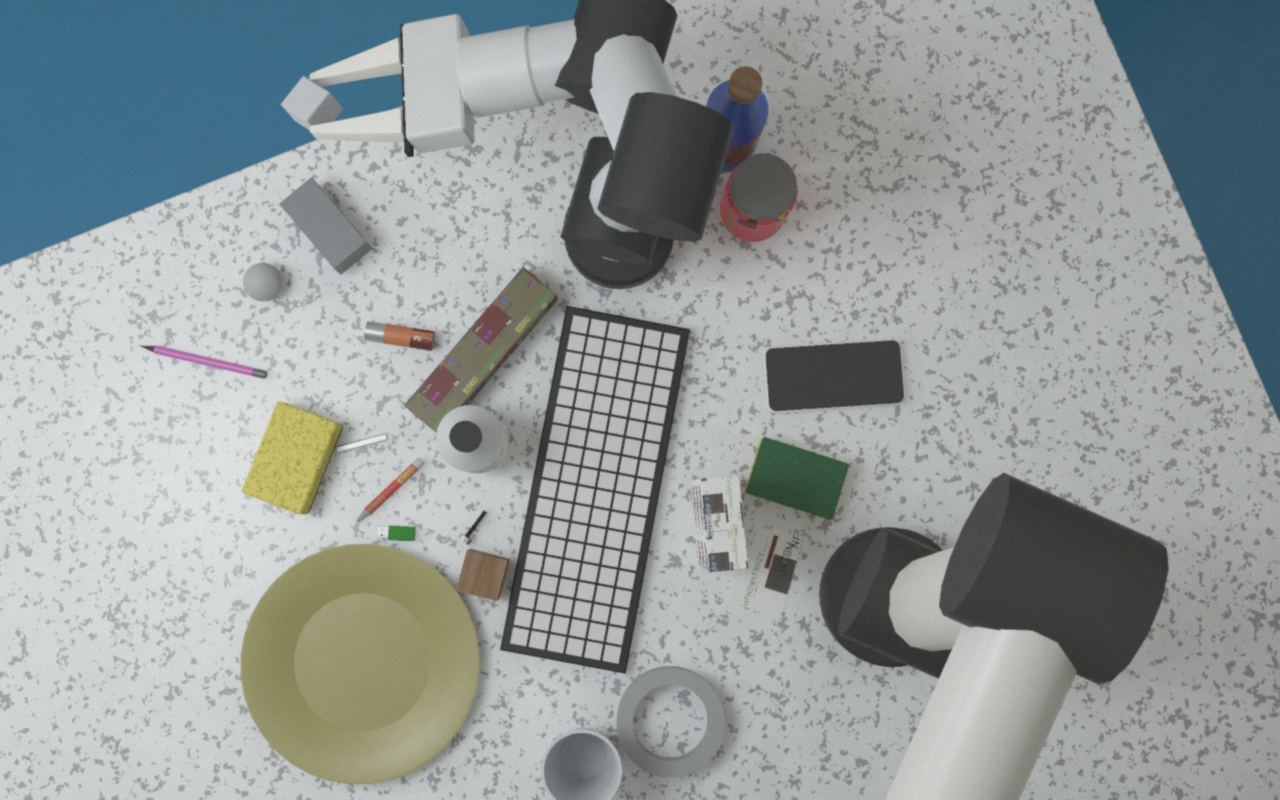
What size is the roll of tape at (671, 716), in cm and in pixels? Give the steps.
True size ≈ 11.0 cm
Edge pixels: (671, 666), (671, 777)
Size in the image = 777 - 666 = 111 px
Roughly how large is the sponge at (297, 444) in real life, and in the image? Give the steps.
True size ≈ 9.9 cm
Edge pixels: (274, 504), (310, 412)
Size in the image = √((310 - 274)² + (504 - 412)²) = 99 px
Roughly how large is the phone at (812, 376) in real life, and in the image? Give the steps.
True size ≈ 14.4 cm
Edge pixels: (764, 380), (903, 371)
Size in the image = √((903 - 764)² + (380 - 371)²) = 139 px
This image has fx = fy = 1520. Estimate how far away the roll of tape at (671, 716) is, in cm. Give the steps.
Distance = focal length × true size / size in the image = 1520 × 11.0 / 111 = 150.6 cm
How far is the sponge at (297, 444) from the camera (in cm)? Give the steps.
Distance = focal length × true size / size in the image = 1520 × 9.9 / 99 = 152.0 cm
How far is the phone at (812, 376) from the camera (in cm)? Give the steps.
Distance = focal length × true size / size in the image = 1520 × 14.4 / 139 = 157.5 cm
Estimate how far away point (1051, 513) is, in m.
1.00
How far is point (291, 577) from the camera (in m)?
1.53
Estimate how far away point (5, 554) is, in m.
1.54
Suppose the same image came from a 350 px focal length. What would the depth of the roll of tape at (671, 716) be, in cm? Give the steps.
Distance = focal length × true size / size in the image = 350 × 11.0 / 111 = 34.7 cm
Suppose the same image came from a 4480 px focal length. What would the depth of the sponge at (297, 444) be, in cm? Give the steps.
Distance = focal length × true size / size in the image = 4480 × 9.9 / 99 = 448.0 cm
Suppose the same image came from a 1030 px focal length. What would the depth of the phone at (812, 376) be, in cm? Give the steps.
Distance = focal length × true size / size in the image = 1030 × 14.4 / 139 = 106.7 cm
